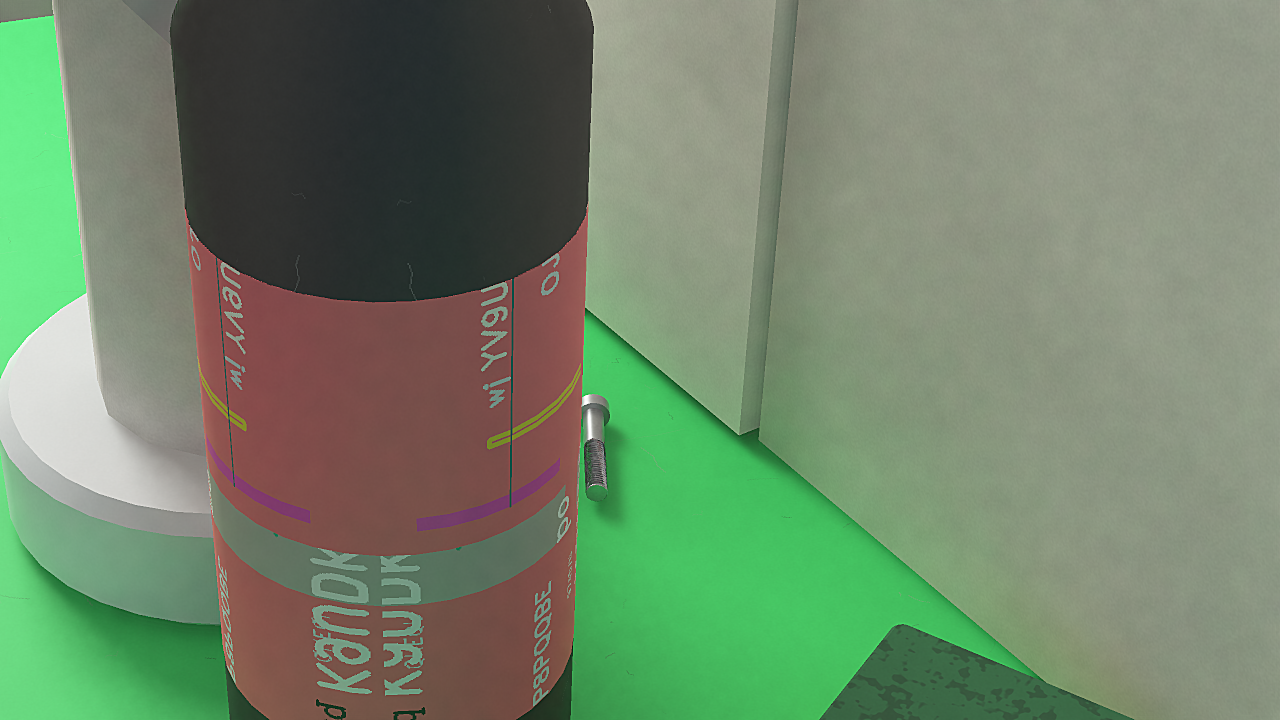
Camera distance of the bolt at <595, 445>?

23.2 inches

How far would I have to move to get from point <1003, 395> to the bolt at <595, 445> in a straight line?

5.0 inches

In the actual world, point <1166, 308> is how far from point <485, 132>?

6.4 inches

